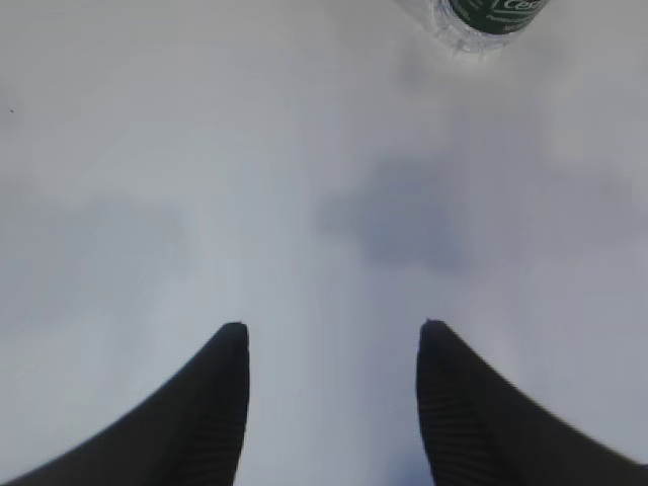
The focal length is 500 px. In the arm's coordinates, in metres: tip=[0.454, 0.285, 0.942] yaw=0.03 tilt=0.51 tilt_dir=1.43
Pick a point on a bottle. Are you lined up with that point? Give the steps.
Bottle: pixel (473, 25)
Where the gripper would land: (302, 319)
Gap right in the image ≈ 0.093 m
Gap up in the image ≈ 0.165 m
Image right, in the arm's axes = (cos(yaw), sin(yaw)) = (cos(0.03), sin(0.03)) = (1.000, 0.030)
Image up, in the arm's axes = (-sin(yaw), cos(yaw)) = (-0.030, 1.000)
Move = gap right × image right + gap up × image up = 0.093 × (1.000, 0.030) + 0.165 × (-0.030, 1.000) = (0.088, 0.168) m
Target = tip + move = (0.454, 0.285) + (0.088, 0.168) = (0.542, 0.453) m
Length of the move = √(0.088² + 0.168²) = 0.190 m
Lined up (within 0.02 m)? 0.190 ≥ 0.02, so no
